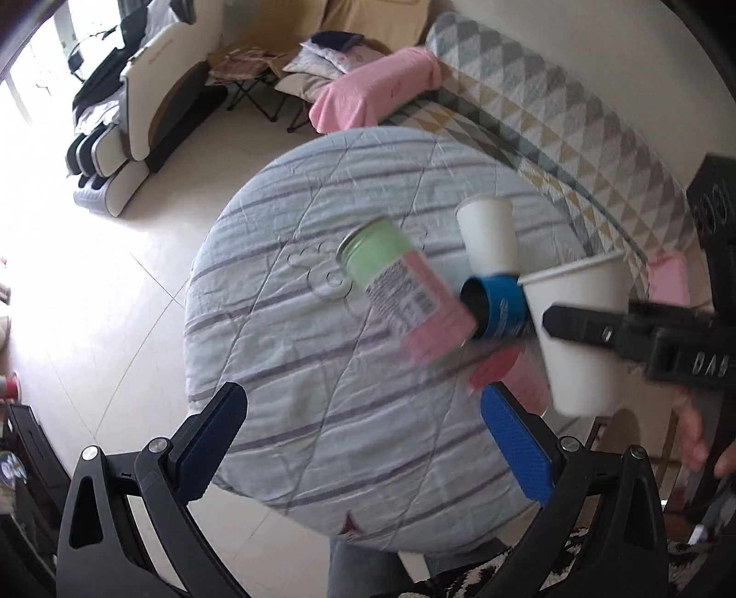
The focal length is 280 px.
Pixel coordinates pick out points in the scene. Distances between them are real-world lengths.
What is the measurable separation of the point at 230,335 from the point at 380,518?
22.9 centimetres

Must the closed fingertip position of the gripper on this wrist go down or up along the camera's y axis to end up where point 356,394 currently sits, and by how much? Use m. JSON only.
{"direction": "down", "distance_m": 0.049}

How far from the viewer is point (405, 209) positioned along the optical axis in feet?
1.072

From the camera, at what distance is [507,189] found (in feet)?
1.193

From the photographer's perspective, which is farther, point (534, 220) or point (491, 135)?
point (491, 135)

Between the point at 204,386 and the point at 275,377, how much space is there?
0.247ft

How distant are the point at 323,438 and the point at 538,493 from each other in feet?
0.684

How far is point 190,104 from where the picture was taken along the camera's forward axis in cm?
108.5

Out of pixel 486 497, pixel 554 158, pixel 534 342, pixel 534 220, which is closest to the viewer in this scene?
pixel 486 497

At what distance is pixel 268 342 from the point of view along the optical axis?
0.842ft

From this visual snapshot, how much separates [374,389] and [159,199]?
1.465 m

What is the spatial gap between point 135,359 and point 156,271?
38.6cm

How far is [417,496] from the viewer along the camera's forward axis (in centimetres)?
22.1

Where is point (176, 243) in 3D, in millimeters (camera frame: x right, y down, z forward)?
(-814, -261, 1038)

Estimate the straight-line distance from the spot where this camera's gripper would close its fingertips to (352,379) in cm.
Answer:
13.0

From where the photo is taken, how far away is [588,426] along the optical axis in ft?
0.851

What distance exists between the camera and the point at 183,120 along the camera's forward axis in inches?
43.91

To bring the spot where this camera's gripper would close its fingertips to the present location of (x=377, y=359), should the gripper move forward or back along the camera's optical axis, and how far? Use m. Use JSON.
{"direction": "forward", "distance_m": 0.134}

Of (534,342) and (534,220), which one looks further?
(534,220)

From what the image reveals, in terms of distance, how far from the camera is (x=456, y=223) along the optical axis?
1.084 ft

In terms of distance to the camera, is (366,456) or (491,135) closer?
(366,456)

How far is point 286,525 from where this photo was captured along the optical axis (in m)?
0.740

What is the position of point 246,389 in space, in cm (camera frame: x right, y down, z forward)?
(-10.6, 8.0, 23.8)

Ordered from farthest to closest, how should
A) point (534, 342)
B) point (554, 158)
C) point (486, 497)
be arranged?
1. point (554, 158)
2. point (534, 342)
3. point (486, 497)

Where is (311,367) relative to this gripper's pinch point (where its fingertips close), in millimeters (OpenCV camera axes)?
(-46, 25, 123)

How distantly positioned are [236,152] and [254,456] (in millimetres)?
1484

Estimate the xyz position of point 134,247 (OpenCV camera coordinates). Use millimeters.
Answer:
(-1075, -260, 1003)
